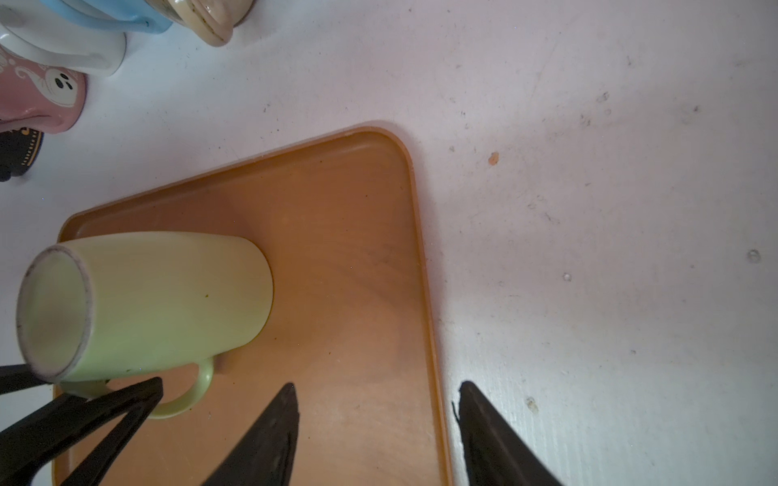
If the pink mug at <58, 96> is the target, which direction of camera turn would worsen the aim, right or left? right
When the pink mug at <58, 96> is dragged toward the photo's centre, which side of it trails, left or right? left
